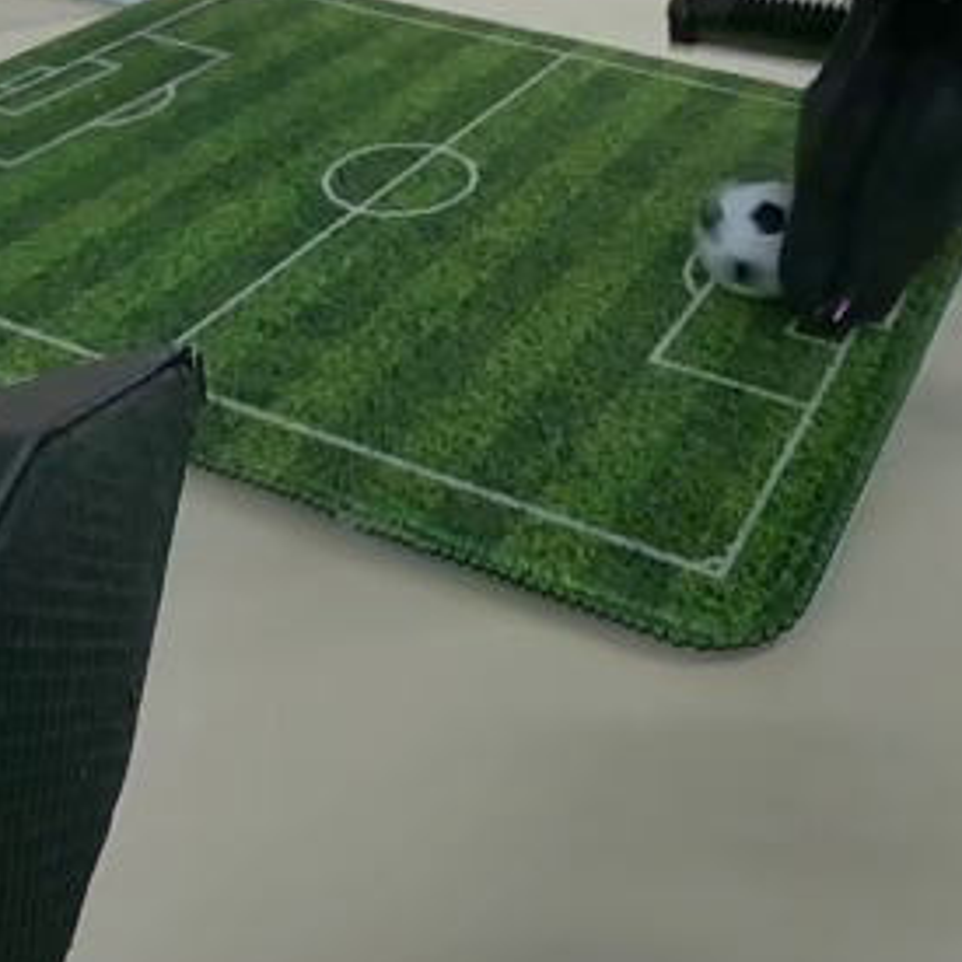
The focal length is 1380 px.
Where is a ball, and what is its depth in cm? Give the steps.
Pixel: (743, 239)
Edges: (733, 291), (748, 184)
Span in pixels = √((748 − 733)² + (291 − 184)²) = 108 px
Real span ≈ 2.2 cm
Distance from the camera = focal length × real span ÷ span in pixels = 1380 × 2.2 ÷ 108 = 28.1 cm
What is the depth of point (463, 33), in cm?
37.4
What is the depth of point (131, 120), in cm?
31.9
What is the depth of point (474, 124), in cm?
32.5
